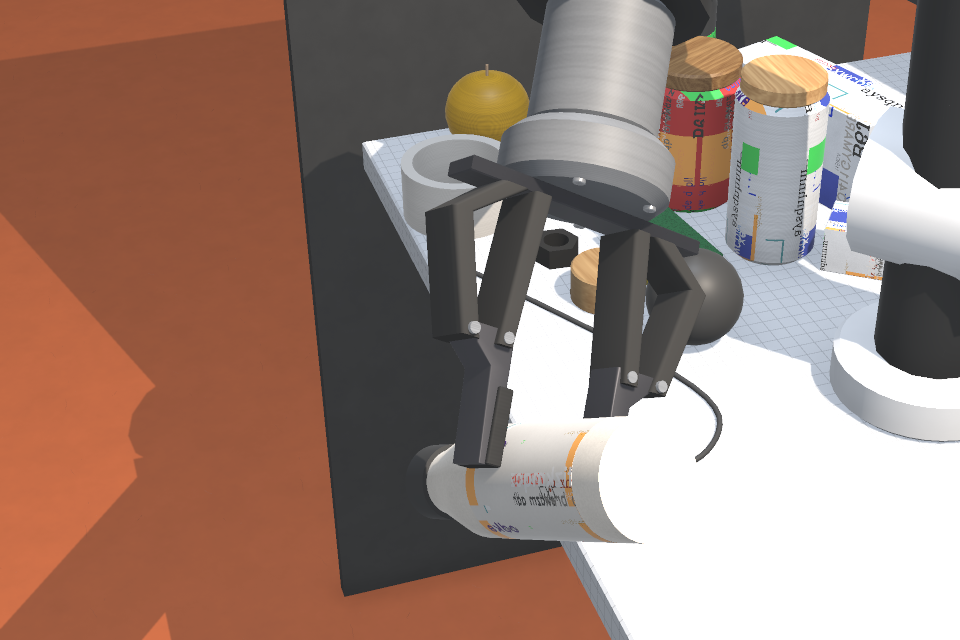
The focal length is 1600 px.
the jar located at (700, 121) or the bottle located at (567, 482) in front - the bottle
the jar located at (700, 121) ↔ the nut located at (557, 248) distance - 16cm
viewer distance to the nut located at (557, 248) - 126cm
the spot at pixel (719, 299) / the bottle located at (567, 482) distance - 62cm
